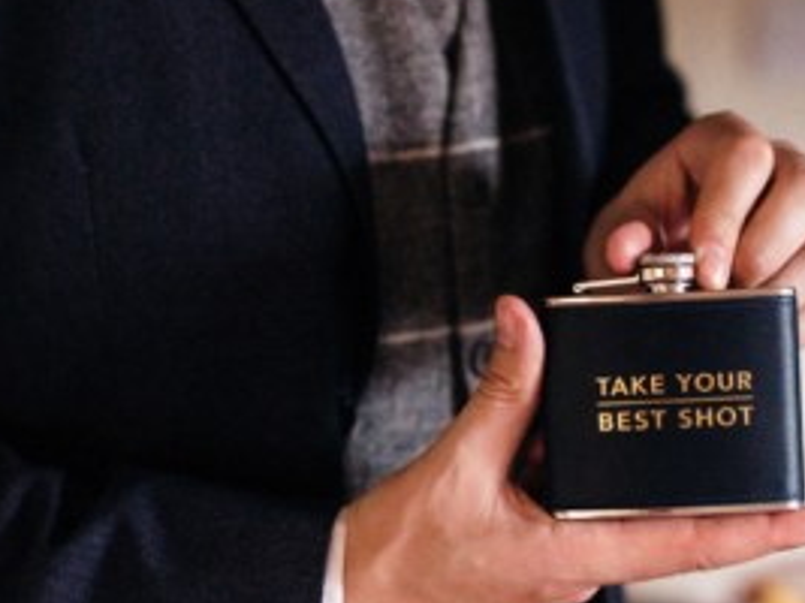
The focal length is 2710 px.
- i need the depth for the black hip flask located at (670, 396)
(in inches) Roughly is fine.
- About 39 inches.
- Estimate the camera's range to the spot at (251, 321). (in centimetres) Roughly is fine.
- Roughly 109 centimetres.
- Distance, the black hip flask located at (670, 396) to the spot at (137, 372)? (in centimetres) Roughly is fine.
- Around 23 centimetres, point to point.
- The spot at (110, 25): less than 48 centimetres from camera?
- No
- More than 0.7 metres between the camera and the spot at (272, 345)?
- Yes
